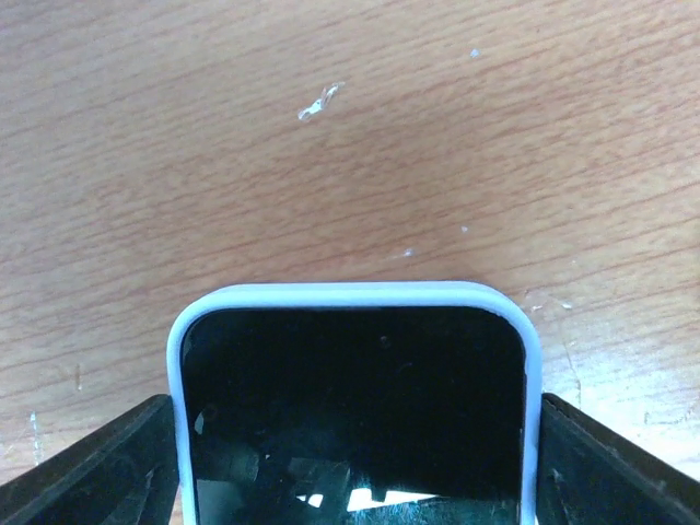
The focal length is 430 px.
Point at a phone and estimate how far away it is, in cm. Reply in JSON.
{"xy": [341, 401], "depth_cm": 8.7}
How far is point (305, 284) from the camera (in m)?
0.094
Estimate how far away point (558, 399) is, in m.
0.086
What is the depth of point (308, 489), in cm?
9.1
